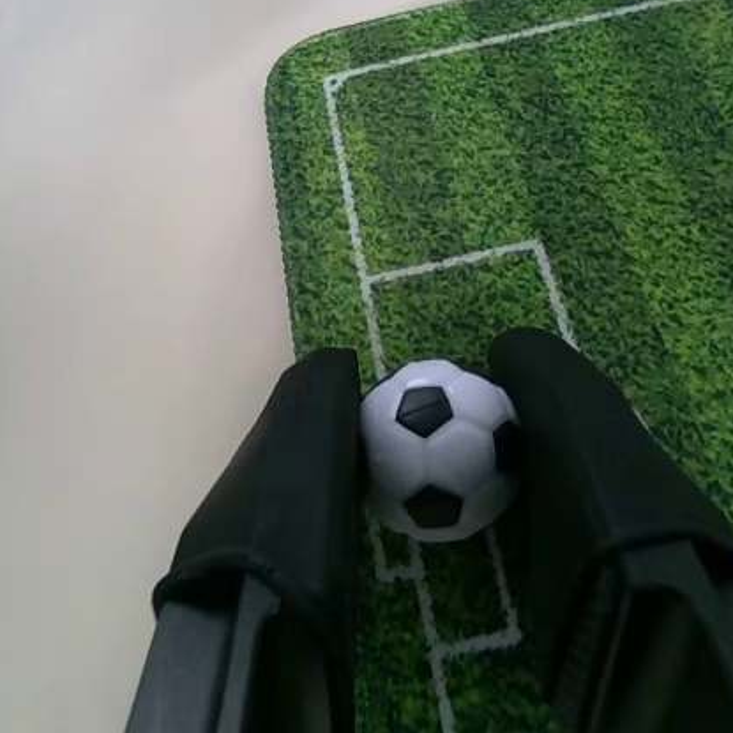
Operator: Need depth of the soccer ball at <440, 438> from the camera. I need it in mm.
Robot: The camera is 78 mm from the soccer ball at <440, 438>.
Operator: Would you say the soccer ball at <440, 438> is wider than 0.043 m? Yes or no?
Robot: No
